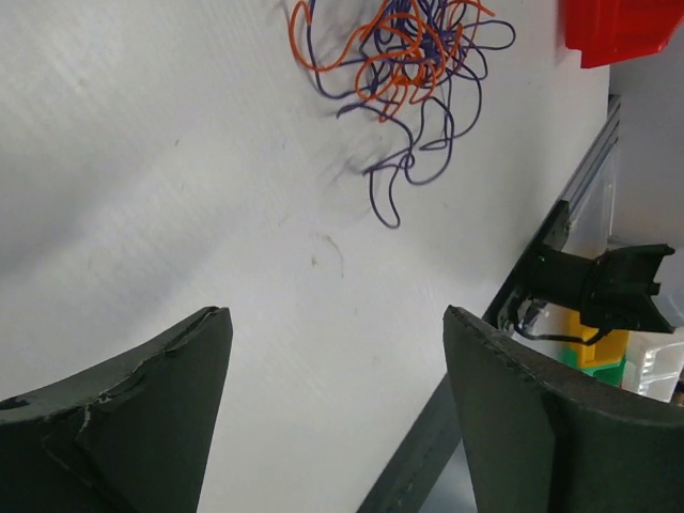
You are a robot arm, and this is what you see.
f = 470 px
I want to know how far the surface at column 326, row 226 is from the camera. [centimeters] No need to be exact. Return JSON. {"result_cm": 27}
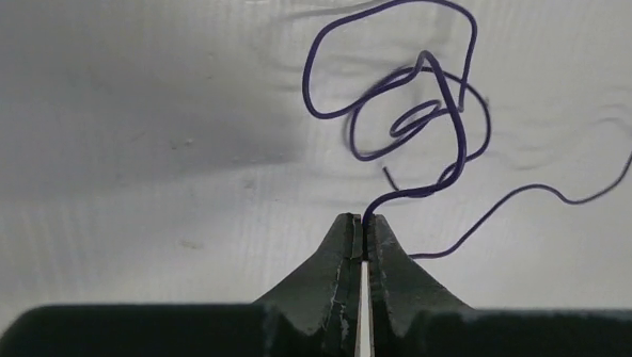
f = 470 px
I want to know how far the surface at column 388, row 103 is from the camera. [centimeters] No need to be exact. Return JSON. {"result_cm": 17}
